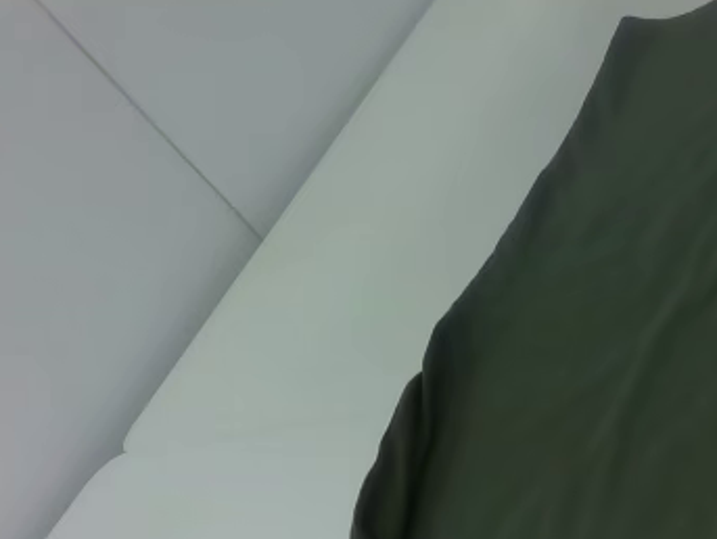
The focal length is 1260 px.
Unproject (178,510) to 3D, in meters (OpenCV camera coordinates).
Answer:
(-0.104, 0.140, 0.726)

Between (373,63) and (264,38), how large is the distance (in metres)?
0.116

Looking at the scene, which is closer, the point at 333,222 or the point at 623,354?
the point at 623,354

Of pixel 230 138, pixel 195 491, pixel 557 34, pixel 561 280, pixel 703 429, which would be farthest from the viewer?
pixel 230 138

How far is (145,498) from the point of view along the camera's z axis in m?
0.778

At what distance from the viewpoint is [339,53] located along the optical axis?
1100mm

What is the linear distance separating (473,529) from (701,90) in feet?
0.891

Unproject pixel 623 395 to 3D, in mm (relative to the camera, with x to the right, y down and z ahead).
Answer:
(104, 50, 502)

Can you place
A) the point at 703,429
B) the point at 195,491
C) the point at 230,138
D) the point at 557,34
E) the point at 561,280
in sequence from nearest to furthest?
the point at 703,429 → the point at 561,280 → the point at 195,491 → the point at 557,34 → the point at 230,138

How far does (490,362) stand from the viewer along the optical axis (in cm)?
59.2

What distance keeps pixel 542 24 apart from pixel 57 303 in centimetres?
40.0

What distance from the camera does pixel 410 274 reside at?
2.453 feet

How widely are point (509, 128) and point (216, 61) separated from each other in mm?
303

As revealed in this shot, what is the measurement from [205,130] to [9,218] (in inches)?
7.30

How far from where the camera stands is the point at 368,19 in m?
1.126

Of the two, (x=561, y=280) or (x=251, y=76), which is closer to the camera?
(x=561, y=280)

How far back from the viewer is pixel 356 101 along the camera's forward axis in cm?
110.6

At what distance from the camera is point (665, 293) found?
0.538 metres

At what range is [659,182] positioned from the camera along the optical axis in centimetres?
61.0

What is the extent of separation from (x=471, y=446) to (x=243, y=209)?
506 millimetres

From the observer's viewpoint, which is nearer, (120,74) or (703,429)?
(703,429)

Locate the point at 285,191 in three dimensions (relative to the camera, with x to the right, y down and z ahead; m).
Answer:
(-0.061, -0.065, 1.047)

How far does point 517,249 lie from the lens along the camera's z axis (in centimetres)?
65.5
